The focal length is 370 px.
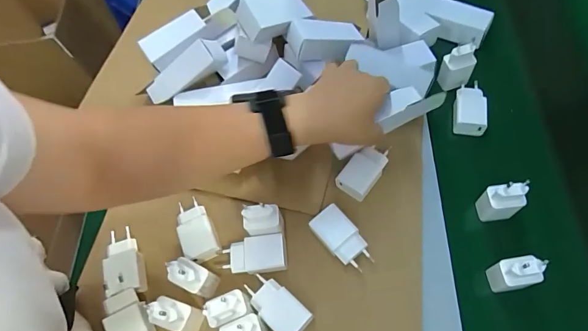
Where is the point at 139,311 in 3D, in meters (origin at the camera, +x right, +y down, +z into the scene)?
(-0.163, 0.155, 0.399)

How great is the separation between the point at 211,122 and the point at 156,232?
0.738 ft

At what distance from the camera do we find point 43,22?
5.115ft

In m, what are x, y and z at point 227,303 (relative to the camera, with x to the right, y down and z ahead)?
(-0.063, 0.133, 0.357)

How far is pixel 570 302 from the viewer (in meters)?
0.497

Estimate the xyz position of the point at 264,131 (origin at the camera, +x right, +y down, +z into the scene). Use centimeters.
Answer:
(-2.5, -2.9, 33.8)

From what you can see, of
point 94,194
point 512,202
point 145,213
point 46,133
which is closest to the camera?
point 46,133

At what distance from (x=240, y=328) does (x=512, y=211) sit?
32.2 cm

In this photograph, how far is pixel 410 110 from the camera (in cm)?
40.4

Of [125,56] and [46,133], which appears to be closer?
[46,133]

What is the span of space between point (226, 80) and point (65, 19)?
1129mm

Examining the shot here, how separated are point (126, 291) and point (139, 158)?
0.182 meters

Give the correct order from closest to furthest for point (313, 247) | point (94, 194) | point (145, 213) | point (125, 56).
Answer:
point (94, 194)
point (313, 247)
point (145, 213)
point (125, 56)

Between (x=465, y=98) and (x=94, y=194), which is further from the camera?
(x=465, y=98)

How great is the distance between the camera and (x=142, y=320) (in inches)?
15.62

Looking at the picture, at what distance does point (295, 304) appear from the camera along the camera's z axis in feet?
1.258

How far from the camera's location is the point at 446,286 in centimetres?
42.7

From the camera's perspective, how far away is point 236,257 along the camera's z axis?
1.400 ft

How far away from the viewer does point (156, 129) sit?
325 mm

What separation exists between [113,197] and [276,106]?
0.157 m

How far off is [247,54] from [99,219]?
0.285m

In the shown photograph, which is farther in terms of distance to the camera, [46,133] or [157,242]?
[157,242]

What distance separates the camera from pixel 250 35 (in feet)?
1.561
